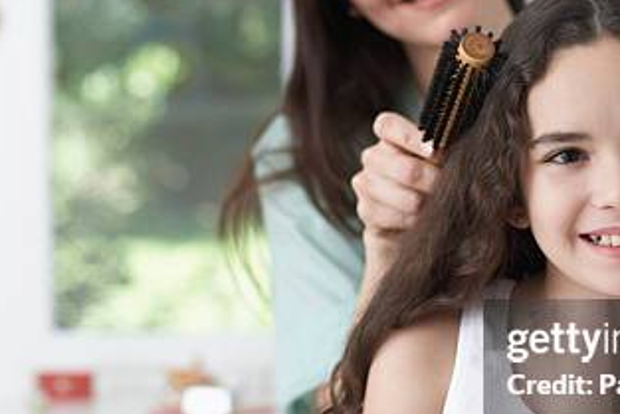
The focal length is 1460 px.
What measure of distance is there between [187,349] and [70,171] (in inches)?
15.4

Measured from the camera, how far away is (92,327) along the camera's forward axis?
8.93 ft

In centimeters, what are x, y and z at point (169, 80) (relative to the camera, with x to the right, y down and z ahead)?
(-26, -23, 270)

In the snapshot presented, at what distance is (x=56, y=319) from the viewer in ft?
8.89

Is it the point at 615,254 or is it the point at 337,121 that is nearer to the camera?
the point at 615,254

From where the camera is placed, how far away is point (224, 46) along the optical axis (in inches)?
105

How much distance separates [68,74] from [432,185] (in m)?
1.70

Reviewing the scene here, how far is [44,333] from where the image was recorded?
2697 mm

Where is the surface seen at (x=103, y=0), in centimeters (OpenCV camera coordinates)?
(-37, -37, 268)

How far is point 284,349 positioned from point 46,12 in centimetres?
139

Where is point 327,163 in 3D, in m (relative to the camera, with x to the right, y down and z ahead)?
(0.02, -0.04, 1.46)

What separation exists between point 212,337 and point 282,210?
119 cm

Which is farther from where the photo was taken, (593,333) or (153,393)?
(153,393)

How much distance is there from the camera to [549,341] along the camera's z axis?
98cm

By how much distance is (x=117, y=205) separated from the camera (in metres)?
2.71

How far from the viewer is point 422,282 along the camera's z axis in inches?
42.0

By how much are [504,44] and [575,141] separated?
0.34 ft

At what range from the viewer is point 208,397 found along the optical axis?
2.34m

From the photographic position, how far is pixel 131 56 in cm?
269

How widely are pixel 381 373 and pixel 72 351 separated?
1.70m

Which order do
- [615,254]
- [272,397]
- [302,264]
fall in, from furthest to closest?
[272,397], [302,264], [615,254]

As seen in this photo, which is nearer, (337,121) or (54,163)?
(337,121)

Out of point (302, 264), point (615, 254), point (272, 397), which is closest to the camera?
point (615, 254)
